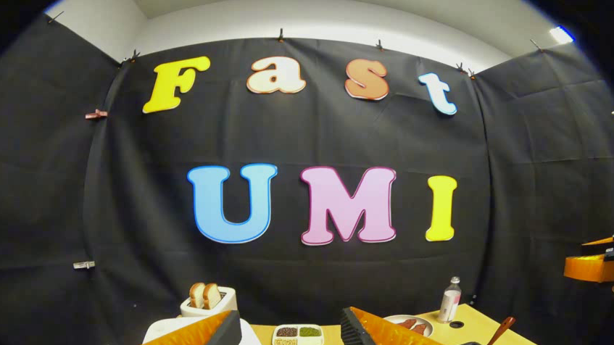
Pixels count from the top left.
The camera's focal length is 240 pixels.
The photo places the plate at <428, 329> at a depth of fifty-two centimetres.
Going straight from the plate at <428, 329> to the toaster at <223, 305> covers sixty-eight centimetres.
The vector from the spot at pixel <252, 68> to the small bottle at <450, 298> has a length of one hundred twenty-seven centimetres.
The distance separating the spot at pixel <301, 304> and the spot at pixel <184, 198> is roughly sixty-three centimetres.
